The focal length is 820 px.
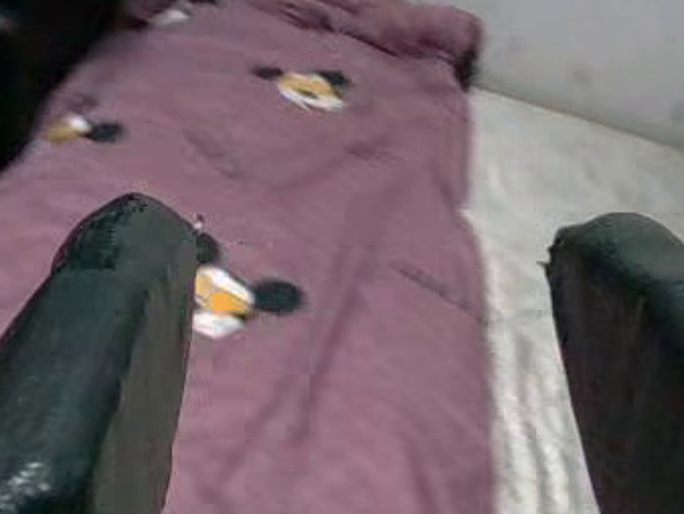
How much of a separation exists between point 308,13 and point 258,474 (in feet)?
2.84

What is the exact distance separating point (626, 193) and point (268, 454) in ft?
2.59

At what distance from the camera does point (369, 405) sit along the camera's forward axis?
0.60 m

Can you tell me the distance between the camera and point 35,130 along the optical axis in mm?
1151

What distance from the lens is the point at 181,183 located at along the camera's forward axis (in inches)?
31.66

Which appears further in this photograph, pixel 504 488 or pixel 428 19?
pixel 428 19

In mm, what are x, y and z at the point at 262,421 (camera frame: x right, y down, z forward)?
(-55, 111, 564)

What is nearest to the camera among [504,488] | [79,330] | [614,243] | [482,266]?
[79,330]

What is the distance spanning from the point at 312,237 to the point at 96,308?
70.9cm

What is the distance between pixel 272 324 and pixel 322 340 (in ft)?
0.14

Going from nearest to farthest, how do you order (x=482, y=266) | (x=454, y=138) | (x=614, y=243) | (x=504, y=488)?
1. (x=614, y=243)
2. (x=504, y=488)
3. (x=482, y=266)
4. (x=454, y=138)

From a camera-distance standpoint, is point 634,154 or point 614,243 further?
point 634,154

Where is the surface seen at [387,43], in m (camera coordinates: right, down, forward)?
(0.068, -0.322, 1.227)

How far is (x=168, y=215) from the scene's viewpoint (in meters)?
0.09

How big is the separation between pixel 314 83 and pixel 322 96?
0.03 metres

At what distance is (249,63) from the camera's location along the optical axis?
1.07 metres

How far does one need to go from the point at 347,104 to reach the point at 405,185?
0.612 feet

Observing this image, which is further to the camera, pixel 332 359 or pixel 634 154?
pixel 634 154

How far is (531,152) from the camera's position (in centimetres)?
118.3

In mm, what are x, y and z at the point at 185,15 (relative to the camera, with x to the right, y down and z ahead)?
(-228, -350, 1166)

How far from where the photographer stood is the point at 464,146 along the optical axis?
106.6 cm

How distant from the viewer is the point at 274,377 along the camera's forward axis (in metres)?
0.61

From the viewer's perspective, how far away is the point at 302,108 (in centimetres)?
100.4
